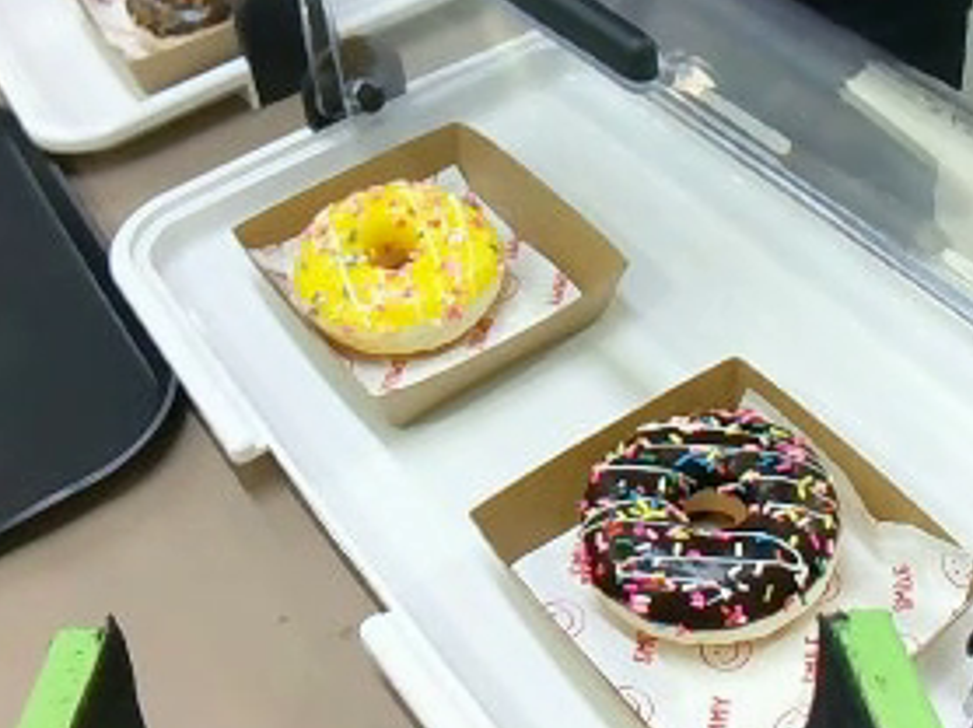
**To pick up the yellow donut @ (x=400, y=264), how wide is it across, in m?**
0.091 metres.

